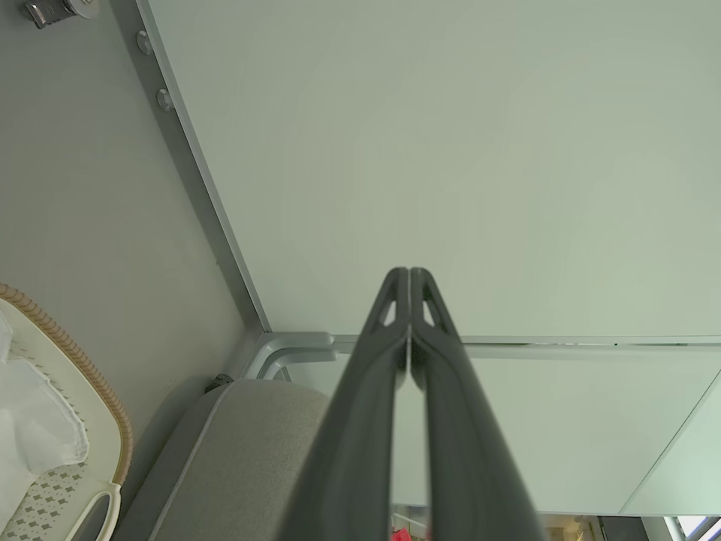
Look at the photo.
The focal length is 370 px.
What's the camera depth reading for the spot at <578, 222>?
approx. 25.2 inches
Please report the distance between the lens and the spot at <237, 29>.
approx. 21.8 inches
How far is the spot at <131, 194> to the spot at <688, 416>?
approx. 55.8 inches
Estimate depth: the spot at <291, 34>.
approx. 21.4 inches
